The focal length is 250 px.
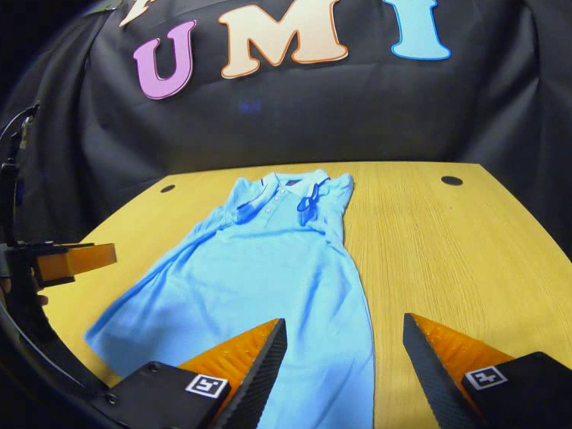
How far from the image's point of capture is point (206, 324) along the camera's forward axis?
10.55 inches

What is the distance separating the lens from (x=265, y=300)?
0.288 meters

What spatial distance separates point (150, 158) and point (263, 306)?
0.734 meters

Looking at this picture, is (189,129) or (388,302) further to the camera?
(189,129)

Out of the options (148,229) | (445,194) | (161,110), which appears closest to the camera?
(445,194)

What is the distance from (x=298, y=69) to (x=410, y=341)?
67.6 cm

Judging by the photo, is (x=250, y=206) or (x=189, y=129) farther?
(x=189, y=129)

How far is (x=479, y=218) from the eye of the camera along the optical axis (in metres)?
0.326

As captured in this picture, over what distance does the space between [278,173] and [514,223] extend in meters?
0.569

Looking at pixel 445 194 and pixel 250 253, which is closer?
pixel 250 253

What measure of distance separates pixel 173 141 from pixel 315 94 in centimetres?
48.2

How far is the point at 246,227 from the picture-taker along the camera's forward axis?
0.435 meters

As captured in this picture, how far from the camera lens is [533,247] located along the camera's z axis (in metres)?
0.225

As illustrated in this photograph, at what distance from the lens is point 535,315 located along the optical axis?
14.3cm

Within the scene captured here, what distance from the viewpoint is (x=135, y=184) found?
0.784m

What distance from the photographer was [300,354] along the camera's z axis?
215mm

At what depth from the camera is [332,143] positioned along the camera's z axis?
2.121 ft

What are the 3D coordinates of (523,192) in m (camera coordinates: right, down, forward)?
(0.841, -0.100, 0.550)

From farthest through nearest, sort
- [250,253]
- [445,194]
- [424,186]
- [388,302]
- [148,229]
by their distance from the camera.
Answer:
[148,229] → [424,186] → [445,194] → [250,253] → [388,302]

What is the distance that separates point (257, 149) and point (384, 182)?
0.397m

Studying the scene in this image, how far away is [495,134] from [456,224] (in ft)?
1.642

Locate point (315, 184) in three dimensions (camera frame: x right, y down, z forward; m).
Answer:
(0.064, -0.073, 0.519)

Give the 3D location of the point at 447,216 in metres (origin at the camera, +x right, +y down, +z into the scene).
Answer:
(0.279, 0.004, 0.354)
